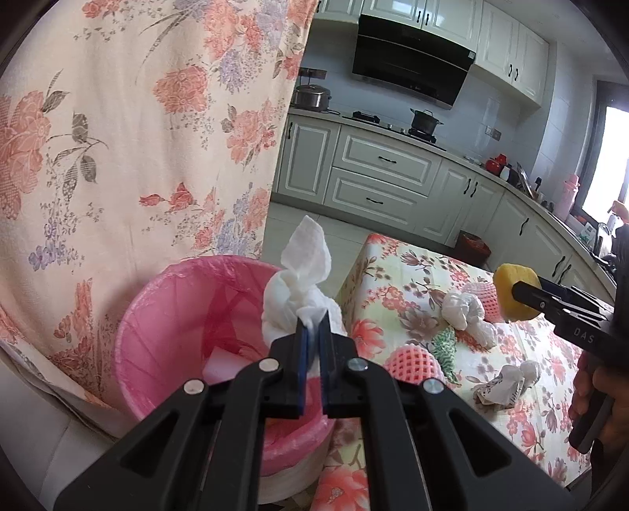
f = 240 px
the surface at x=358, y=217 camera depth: 1.9 metres
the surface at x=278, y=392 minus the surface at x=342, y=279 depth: -1.3 metres
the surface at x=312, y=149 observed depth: 1.6 metres
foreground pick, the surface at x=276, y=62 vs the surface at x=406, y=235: the surface at x=276, y=62
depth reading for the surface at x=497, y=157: 1.6 metres
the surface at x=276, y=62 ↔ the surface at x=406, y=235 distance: 1.7 metres
